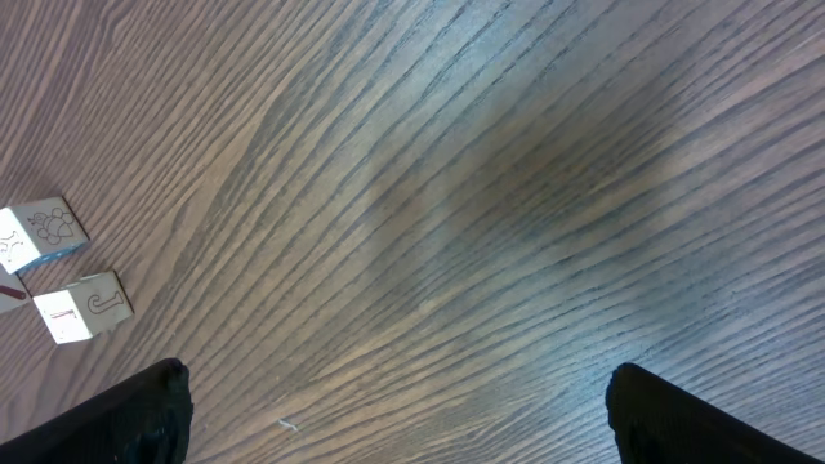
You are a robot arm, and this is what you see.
Operator: You're trying to reach the lettered cube at (81, 309). Move left or right?
Robot: left
Operator: how far forward must the claw go to be level with the lettered cube at (81, 309)
Robot: 120 mm
